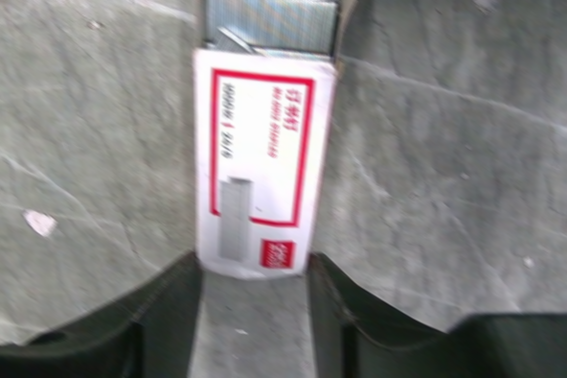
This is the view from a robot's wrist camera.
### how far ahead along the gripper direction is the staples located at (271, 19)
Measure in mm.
21 mm

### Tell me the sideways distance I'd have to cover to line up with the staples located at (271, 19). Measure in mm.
right 6 mm

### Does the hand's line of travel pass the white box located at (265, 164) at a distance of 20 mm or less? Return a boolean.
false

